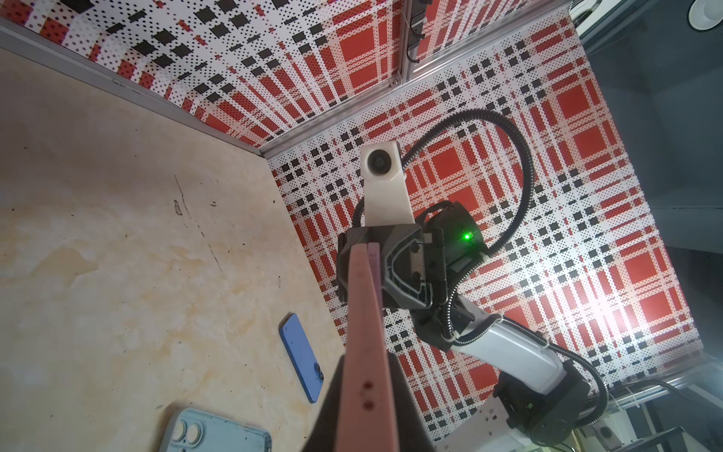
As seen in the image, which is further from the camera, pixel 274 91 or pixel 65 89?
pixel 274 91

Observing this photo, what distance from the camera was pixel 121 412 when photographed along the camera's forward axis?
0.208m

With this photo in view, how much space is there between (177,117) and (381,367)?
530 mm

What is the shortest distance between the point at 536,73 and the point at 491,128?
179 millimetres

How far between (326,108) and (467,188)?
1.484 ft

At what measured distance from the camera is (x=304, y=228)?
78.3 cm

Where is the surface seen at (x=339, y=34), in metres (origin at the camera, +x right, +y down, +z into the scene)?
(-0.051, -0.335, 0.482)

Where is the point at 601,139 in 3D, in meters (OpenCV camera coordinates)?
(0.643, -0.216, 0.699)

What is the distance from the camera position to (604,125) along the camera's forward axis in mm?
697

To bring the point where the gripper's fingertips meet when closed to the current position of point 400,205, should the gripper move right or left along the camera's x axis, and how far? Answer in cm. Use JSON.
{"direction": "right", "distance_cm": 3.2}

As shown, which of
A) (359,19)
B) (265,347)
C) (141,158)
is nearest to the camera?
(141,158)

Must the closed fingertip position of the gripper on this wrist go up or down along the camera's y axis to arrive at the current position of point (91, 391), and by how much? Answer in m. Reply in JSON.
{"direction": "down", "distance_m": 0.070}

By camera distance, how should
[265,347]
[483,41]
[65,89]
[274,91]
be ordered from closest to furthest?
[65,89] < [265,347] < [274,91] < [483,41]

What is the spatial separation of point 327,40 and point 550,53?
62.8 centimetres

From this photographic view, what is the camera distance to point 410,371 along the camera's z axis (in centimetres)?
78.4

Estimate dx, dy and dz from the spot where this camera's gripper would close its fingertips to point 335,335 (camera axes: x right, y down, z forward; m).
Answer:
(-0.084, 0.231, 0.597)

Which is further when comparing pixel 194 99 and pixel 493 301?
pixel 493 301

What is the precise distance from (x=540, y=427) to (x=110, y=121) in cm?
66.8

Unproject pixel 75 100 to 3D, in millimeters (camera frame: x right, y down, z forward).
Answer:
(-313, -124, 273)

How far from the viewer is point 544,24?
69.8cm

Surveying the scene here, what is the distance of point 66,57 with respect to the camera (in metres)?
0.295

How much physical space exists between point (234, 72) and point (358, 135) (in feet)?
1.179

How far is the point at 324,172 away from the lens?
0.768 m

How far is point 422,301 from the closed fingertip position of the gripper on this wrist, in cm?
11.6

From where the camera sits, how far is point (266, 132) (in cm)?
68.0

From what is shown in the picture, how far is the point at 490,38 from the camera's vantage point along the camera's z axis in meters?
0.697

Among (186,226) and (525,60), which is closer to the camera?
(186,226)
